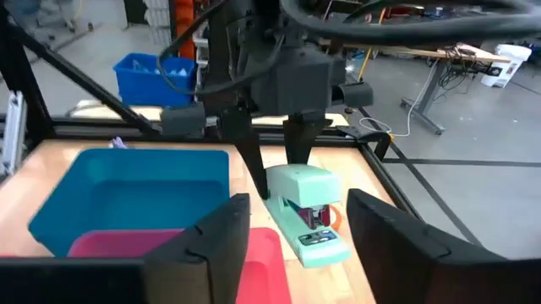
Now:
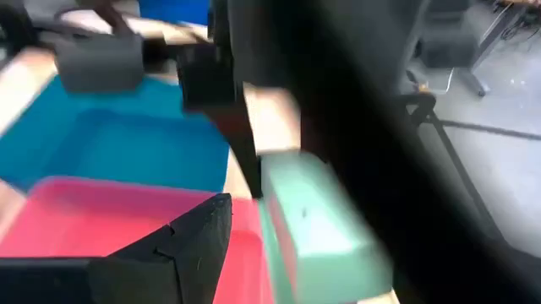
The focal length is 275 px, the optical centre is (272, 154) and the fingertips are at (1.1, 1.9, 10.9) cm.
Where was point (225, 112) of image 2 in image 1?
[243, 139]
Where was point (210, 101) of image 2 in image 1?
[233, 134]
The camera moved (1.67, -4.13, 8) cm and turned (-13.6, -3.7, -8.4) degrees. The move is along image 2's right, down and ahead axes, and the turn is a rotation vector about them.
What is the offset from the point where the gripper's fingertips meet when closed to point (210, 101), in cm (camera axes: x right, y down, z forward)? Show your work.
Match in image 1: (233, 134)
Lens distortion: small
With the camera's turn undone = (233, 134) rotated by (13.6, 3.7, 8.4) degrees = (258, 62)
Disparity in x = 258 - 210 = 48 px
Pixels from centre = 258 - 272 = -14 px
Depth = (focal length · move right - pixels from centre · move ahead) / disparity = (275 · 1.67 - (-14) · 8) / 48 = (459.25 - (-112)) / 48 = 571.25 / 48 = 11.9 cm
Right of the camera = (x - centre x) · depth / focal length = (210 - 272) · 11.9 / 275 = -2.7 cm
Down from the camera = (y - centre y) · depth / focal length = (101 - 154) · 11.9 / 275 = -2.3 cm
Offset = (right, down, depth) - fingertips = (-2.7, -2.3, 11.9) - (1.1, 1.9, 10.9) = (-3.8, -4.2, 1.0) cm
Between the fingers? no
